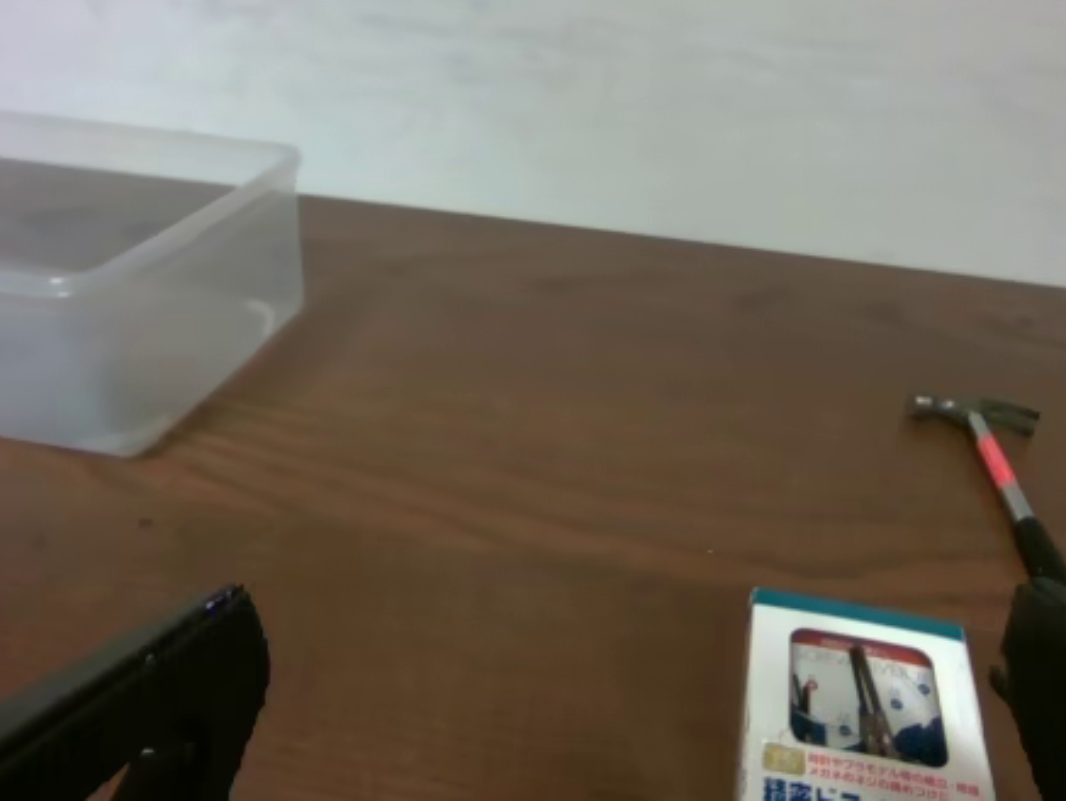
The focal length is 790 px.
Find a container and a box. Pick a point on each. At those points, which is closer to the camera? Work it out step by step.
Container: at (76, 249), depth ≈ 50.5 cm
Box: at (860, 687), depth ≈ 26.4 cm
Comparison: 26.4 < 50.5
Answer: box
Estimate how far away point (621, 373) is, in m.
0.45
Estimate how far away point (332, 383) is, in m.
0.43
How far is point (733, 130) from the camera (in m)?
0.56
